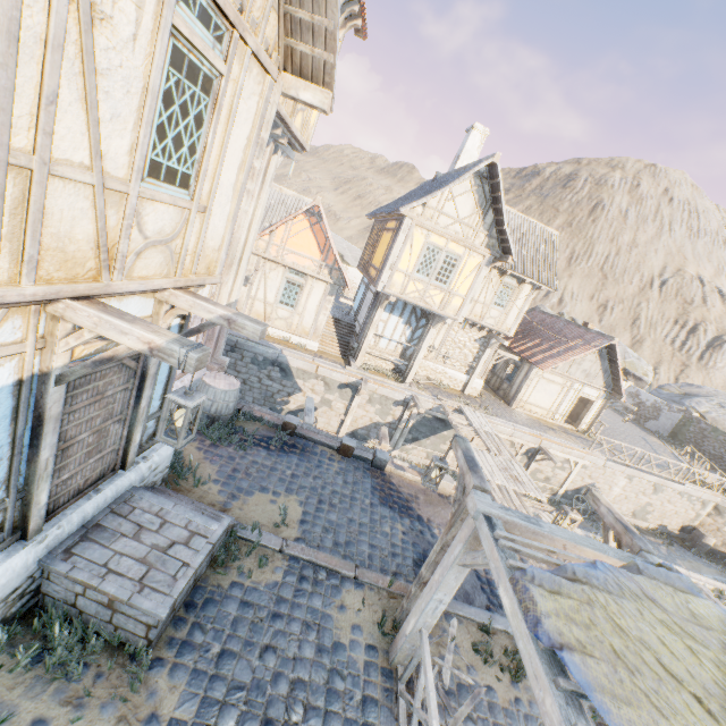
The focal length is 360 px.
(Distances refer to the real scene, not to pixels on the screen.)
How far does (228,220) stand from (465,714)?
309 inches

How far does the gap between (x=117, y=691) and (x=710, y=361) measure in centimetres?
7293

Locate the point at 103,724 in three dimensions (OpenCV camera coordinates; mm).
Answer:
(-2686, 3744, 3762)

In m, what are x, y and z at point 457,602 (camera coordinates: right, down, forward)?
(1.80, 4.56, 6.89)

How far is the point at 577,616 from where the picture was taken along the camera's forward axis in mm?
3354

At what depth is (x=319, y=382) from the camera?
16172 millimetres

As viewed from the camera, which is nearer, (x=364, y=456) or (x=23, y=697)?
(x=23, y=697)

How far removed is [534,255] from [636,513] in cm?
1636

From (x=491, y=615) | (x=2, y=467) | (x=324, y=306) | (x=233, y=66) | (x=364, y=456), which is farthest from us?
(x=324, y=306)

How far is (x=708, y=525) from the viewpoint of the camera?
72.8ft

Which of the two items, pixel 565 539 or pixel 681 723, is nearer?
pixel 681 723

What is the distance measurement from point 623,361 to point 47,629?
48012 mm

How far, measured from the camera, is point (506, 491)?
11.4 meters

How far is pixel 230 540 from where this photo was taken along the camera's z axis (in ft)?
20.4

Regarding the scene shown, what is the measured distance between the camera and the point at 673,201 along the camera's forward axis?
78.8m

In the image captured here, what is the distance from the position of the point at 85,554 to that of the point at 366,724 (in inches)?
163

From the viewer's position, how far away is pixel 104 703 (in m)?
3.90

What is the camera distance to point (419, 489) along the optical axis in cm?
1004

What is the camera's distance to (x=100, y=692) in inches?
156

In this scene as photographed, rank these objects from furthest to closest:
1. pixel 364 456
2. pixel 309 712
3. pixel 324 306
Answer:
pixel 324 306
pixel 364 456
pixel 309 712

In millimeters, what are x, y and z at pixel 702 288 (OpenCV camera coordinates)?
(60777, -13292, 64938)

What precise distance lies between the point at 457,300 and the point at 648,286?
226 ft

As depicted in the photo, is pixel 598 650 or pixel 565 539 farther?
pixel 565 539
